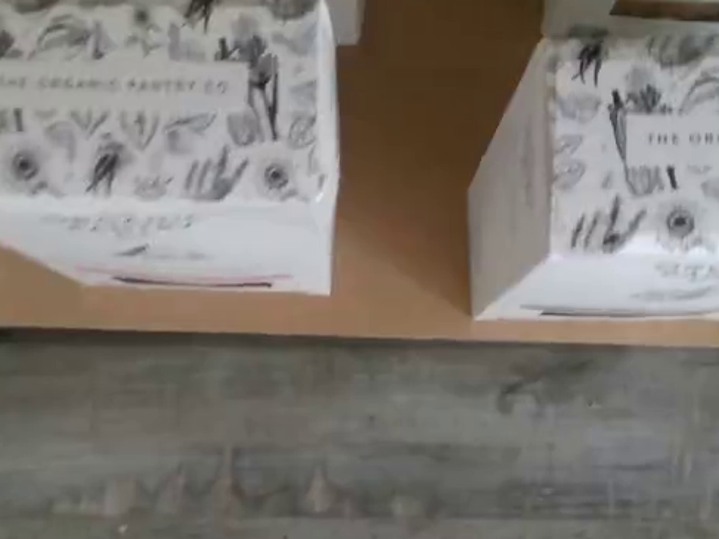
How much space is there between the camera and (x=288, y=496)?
482 mm

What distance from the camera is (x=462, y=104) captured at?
1.471 ft

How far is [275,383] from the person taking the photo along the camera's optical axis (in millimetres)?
495

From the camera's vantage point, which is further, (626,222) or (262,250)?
(262,250)

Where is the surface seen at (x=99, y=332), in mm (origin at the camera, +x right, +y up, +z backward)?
(-146, -36, -498)

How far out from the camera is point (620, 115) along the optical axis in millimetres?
254

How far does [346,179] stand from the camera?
1.451ft

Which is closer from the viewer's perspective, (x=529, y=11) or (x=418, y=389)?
(x=529, y=11)

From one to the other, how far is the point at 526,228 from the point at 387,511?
24.8 cm

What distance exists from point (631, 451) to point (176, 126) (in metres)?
0.34

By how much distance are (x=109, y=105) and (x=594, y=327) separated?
0.855 feet

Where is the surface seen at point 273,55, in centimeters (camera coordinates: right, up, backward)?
(-2.4, 6.0, -25.6)

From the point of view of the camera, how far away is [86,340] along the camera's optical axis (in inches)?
19.57

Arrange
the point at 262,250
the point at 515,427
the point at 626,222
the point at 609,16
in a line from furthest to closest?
the point at 515,427, the point at 609,16, the point at 262,250, the point at 626,222

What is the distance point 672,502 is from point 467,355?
0.449 feet

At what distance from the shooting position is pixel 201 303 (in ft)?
1.41

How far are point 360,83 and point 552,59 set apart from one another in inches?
7.93

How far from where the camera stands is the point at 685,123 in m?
0.25

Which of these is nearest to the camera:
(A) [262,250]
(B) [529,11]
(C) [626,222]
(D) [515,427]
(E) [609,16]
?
(C) [626,222]

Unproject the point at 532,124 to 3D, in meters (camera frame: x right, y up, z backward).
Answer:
(0.052, 0.044, -0.274)

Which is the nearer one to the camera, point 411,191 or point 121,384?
point 411,191

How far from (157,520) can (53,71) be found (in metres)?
0.29

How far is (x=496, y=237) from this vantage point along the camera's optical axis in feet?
1.13
